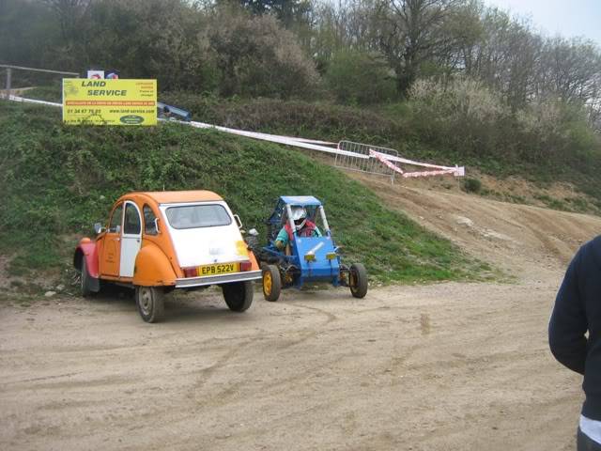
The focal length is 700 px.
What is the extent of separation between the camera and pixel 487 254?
19.4m

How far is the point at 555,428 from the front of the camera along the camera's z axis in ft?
19.6

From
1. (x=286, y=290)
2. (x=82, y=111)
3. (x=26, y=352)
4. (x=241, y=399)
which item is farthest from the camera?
(x=82, y=111)

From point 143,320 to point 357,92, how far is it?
3207 cm

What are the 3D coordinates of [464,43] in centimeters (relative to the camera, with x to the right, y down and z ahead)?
(1000, -1108, 4278)

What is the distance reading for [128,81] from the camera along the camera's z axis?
17.6 m

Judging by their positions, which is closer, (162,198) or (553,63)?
(162,198)

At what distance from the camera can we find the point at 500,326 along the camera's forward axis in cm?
1034

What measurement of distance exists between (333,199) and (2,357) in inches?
468

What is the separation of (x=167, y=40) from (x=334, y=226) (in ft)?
67.5

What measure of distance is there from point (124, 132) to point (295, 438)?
43.8ft

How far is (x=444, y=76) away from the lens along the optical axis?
40.1m

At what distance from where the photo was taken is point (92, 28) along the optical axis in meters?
36.9

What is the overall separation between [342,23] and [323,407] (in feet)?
154

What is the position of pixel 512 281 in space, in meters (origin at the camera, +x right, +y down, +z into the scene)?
(5.01, 1.32, 16.58)

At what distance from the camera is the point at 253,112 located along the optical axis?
97.9 ft

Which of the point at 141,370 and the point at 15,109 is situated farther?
the point at 15,109

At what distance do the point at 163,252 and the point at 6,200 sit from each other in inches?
238

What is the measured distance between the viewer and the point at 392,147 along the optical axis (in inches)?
1218

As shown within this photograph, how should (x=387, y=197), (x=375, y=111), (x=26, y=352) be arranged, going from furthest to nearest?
(x=375, y=111) → (x=387, y=197) → (x=26, y=352)

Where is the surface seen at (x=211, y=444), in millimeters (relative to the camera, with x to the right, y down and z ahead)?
(-679, 1678, 5367)

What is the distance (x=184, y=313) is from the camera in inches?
442

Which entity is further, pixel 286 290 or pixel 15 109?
pixel 15 109
